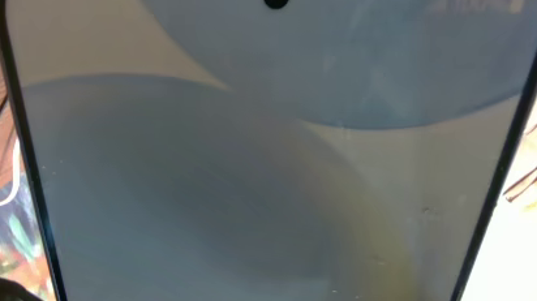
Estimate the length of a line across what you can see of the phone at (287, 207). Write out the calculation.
Physical size ≈ 7.6 cm
Edge pixels: (37, 207), (493, 207)
Apparent size = 493 - 37 = 456 px
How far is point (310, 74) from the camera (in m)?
0.061
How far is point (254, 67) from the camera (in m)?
0.061
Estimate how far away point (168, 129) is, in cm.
6.6
